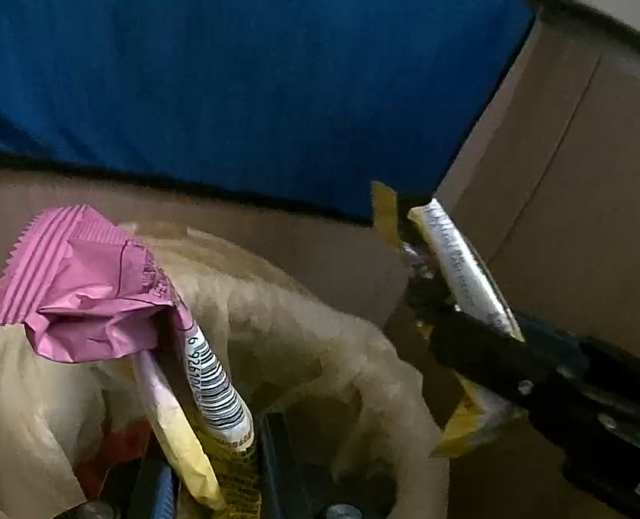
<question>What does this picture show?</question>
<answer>It shows black grippers holding crumpled, colourful wrappers near a pale plastic bag, with a blue surface behind.</answer>
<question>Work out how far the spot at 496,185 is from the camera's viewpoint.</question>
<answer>about 40.2 cm</answer>
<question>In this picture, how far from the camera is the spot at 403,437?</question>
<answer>about 24.9 cm</answer>
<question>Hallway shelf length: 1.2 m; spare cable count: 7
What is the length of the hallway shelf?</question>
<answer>The hallway shelf is 1.2 m long.</answer>
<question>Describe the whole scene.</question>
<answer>A pink and yellow wrapper with a barcode is held up over an open, pale plastic bag at the lower left. On the right, a black robot gripper holds another wrapper that is yellow and silver. Behind them are a blue fabric-like surface and brown panels that look like cardboard.</answer>
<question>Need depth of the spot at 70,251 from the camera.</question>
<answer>about 8.7 cm</answer>
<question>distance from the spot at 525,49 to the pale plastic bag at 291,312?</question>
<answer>about 29.9 cm</answer>
